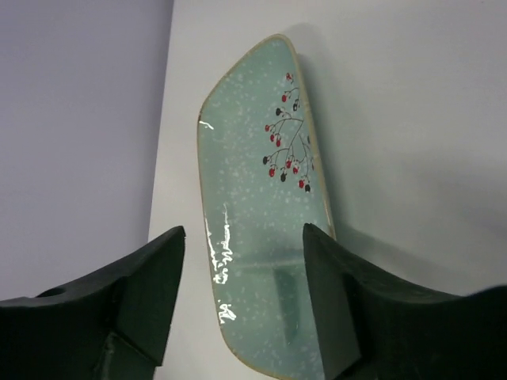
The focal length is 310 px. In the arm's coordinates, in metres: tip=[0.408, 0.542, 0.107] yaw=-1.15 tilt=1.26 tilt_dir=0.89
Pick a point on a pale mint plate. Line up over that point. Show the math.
Pale mint plate: at (263, 188)
Going straight down, the gripper lands at: (335, 232)
Error right in the picture ≈ -0.045 m
Error up in the picture ≈ 0.031 m
Picture right, in the arm's axes = (cos(yaw), sin(yaw)) = (cos(-1.15), sin(-1.15)) = (0.408, -0.913)
Picture up, in the arm's axes = (-sin(yaw), cos(yaw)) = (0.913, 0.408)
Move = error right × picture right + error up × picture up = -0.045 × (0.408, -0.913) + 0.031 × (0.913, 0.408) = (0.010, 0.054) m
New position = tip + move = (0.408, 0.542) + (0.010, 0.054) = (0.418, 0.596) m
Length of the move = √(0.010² + 0.054²) = 0.055 m
Lined up before moving (within 0.02 m)? 0.055 ≥ 0.02, so no
